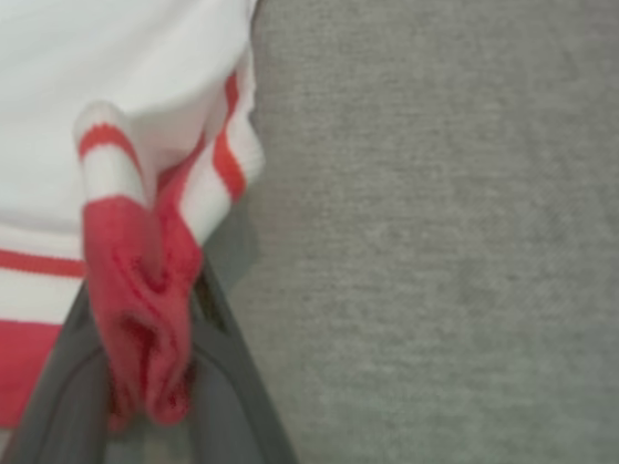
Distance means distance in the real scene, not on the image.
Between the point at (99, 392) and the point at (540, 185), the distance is 9.0 cm.
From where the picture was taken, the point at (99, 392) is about 6.8 cm away.
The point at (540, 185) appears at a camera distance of 11.6 cm.
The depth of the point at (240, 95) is 11.6 cm.
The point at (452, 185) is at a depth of 11.6 cm.
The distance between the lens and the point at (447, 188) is 11.5 cm.
